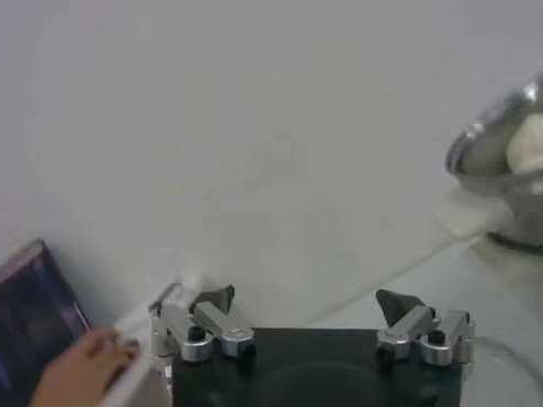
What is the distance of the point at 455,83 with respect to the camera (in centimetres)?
58.3

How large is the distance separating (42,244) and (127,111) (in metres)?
0.324

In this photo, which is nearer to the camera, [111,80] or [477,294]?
[477,294]

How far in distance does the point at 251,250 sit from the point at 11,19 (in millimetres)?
596

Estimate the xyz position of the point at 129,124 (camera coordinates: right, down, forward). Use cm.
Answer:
(-26.0, -14.6, 68.6)

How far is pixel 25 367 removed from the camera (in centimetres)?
77.7

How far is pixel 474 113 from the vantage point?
59.0 centimetres

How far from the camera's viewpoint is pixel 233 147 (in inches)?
26.26

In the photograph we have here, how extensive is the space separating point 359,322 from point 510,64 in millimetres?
492

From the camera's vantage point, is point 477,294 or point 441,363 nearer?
point 441,363

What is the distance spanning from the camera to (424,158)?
61.9 cm

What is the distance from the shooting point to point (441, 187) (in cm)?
62.6

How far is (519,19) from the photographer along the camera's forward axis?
545 mm

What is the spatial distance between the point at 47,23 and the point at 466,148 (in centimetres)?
71.7

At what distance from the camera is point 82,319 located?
74.6 centimetres

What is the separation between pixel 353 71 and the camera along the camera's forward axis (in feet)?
1.982

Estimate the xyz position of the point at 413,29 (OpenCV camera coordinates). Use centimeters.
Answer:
(22.9, -28.2, 57.4)

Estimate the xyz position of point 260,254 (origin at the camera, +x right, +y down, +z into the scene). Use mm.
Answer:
(-20, 99, 707)

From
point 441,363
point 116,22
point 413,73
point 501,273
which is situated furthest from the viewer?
point 116,22

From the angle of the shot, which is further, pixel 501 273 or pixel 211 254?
pixel 211 254

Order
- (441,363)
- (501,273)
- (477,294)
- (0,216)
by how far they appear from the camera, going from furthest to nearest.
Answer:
(0,216), (477,294), (501,273), (441,363)

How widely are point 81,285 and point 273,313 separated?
1.343ft

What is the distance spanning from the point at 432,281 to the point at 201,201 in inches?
17.15
